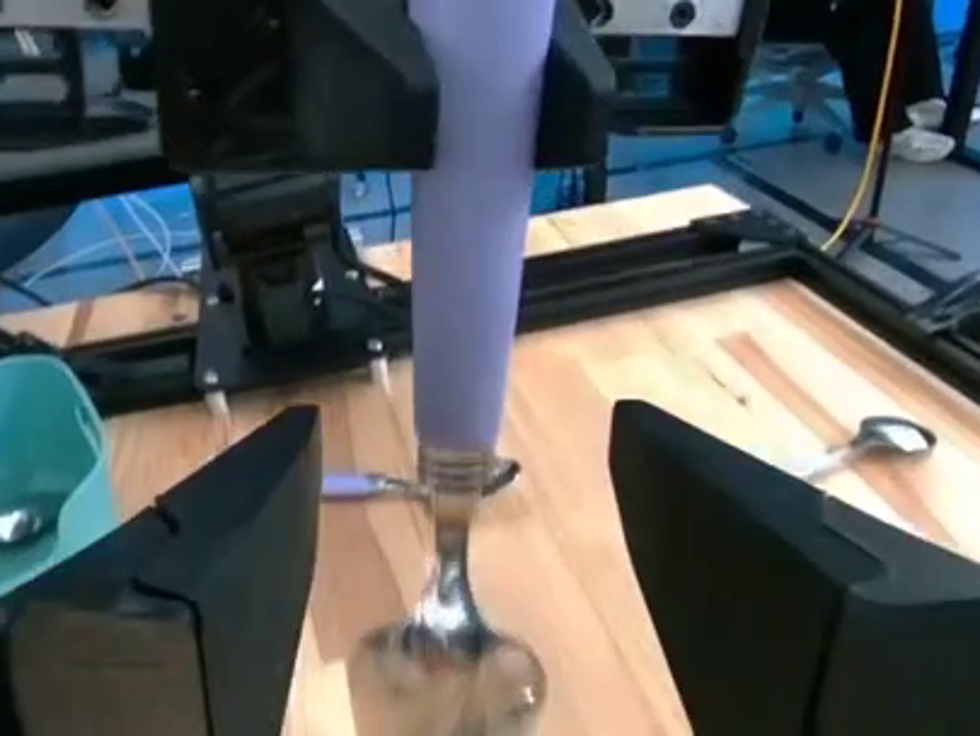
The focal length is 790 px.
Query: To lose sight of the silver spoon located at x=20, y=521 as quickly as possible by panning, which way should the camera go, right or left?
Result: right
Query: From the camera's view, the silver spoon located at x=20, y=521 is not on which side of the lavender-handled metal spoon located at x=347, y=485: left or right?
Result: right
